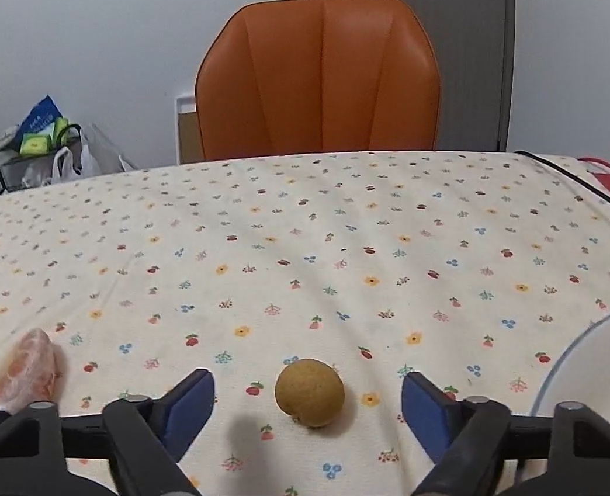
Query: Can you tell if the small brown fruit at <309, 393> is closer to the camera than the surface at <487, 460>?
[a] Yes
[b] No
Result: b
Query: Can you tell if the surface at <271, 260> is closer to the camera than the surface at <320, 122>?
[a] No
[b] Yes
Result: b
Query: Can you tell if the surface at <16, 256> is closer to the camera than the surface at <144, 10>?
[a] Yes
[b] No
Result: a
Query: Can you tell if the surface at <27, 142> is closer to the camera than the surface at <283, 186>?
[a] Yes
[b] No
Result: b
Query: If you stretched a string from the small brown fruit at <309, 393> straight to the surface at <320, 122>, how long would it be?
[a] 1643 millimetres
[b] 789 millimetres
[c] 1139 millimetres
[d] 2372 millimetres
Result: b
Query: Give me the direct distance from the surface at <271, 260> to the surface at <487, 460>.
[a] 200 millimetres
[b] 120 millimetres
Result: a
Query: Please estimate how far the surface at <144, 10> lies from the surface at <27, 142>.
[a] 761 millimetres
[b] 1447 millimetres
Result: a
